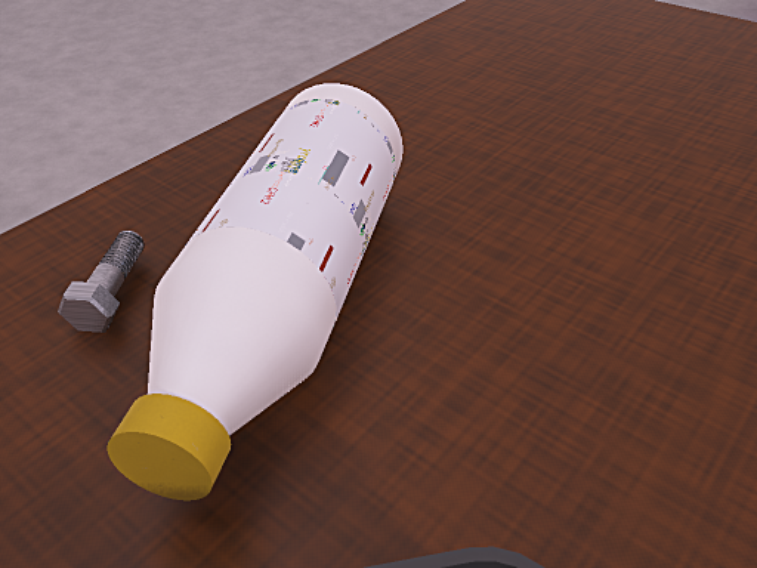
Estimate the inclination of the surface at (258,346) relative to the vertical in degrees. 36°
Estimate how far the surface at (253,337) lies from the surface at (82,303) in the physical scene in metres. 0.092 m
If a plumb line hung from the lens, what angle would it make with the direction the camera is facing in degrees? 49°
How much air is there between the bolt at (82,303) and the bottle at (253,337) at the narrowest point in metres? 0.034 m
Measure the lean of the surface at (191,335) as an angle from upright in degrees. 66°
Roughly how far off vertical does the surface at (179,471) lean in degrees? 0°
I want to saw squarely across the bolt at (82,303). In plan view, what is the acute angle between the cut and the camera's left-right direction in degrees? 8°
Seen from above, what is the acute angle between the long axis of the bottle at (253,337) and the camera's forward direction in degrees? 15°
